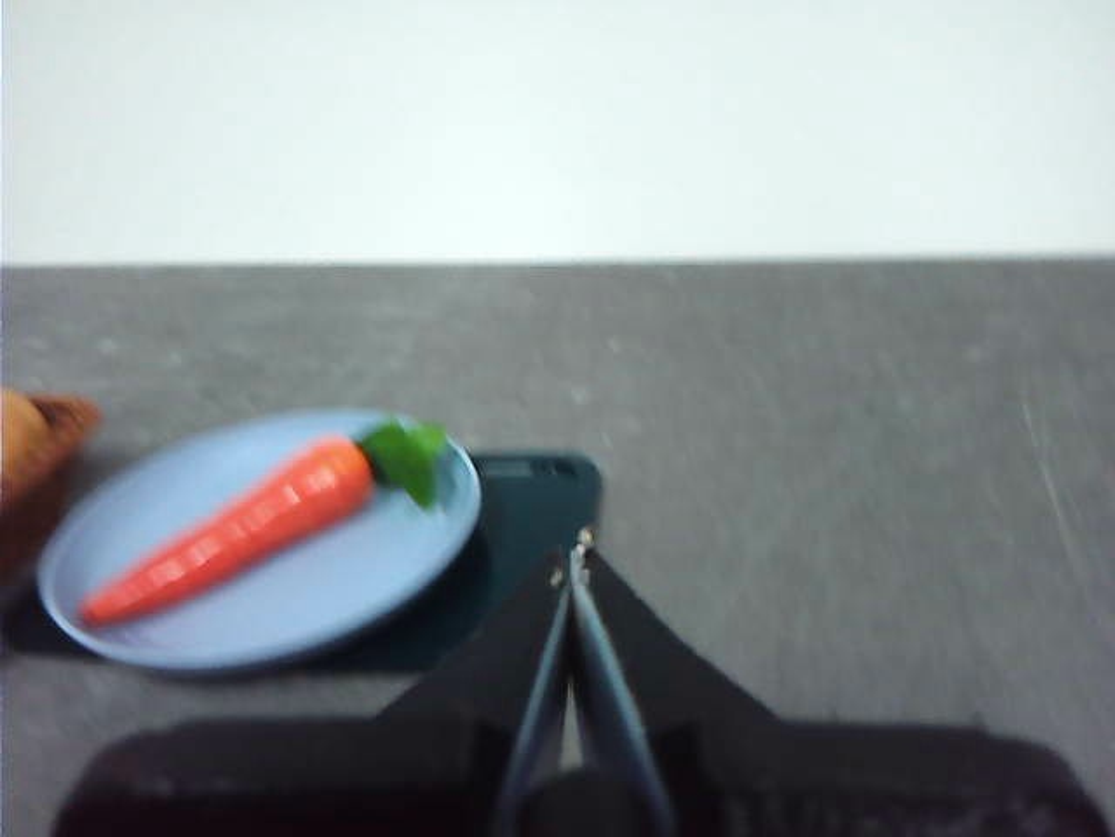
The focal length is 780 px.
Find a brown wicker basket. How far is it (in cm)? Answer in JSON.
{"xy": [32, 504], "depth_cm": 39.0}
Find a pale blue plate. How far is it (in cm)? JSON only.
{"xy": [331, 585], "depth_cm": 37.1}
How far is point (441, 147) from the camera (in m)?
0.732
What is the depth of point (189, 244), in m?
0.812
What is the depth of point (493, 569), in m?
0.380
